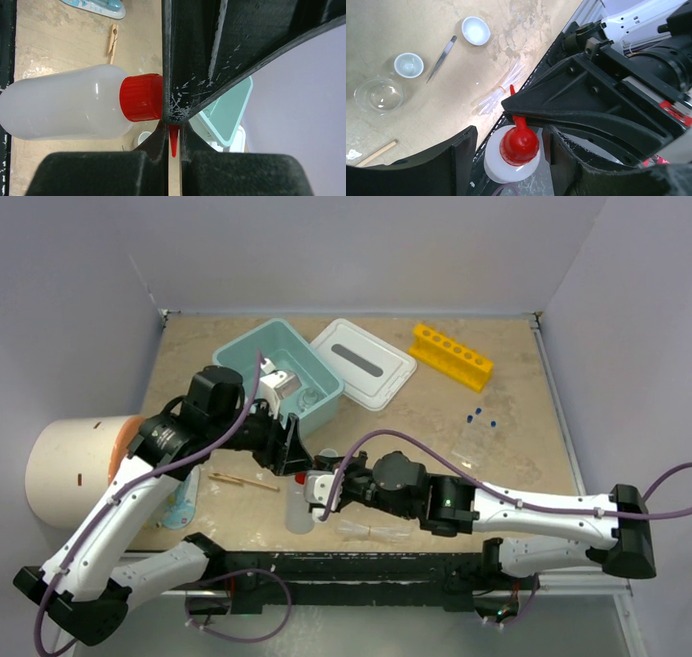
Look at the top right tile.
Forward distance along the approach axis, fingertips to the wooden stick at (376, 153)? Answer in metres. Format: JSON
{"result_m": 0.055}

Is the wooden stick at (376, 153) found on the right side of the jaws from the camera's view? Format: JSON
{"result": false}

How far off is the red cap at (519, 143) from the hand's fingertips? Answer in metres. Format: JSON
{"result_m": 0.015}

